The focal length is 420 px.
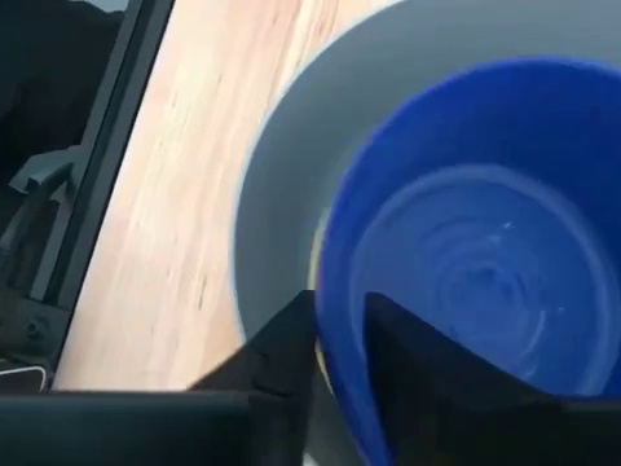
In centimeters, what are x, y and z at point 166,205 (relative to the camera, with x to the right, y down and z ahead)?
(-6.4, -1.2, 18.6)

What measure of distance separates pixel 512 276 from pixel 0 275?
181 mm

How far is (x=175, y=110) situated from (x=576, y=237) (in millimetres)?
171

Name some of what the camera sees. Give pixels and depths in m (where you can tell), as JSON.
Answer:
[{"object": "pale grey bowl", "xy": [283, 168]}, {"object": "dark blue bowl", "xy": [480, 271], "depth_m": 0.142}]

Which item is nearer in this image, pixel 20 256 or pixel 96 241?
pixel 20 256

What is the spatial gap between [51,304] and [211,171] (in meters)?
0.089

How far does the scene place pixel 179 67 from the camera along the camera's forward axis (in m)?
0.197

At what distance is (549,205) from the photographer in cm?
13.9

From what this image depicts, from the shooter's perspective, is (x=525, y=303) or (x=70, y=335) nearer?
(x=525, y=303)

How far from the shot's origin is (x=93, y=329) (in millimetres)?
178

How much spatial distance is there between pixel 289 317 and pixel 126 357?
12.1cm

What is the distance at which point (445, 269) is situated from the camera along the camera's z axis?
0.141m

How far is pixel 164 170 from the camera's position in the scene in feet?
0.619

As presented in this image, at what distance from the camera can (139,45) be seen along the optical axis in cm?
20.0

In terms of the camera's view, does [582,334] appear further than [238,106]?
No

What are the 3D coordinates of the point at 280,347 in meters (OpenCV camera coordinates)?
(-0.005, 0.020, 0.072)

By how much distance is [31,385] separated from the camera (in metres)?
0.154

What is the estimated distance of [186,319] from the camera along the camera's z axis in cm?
17.7
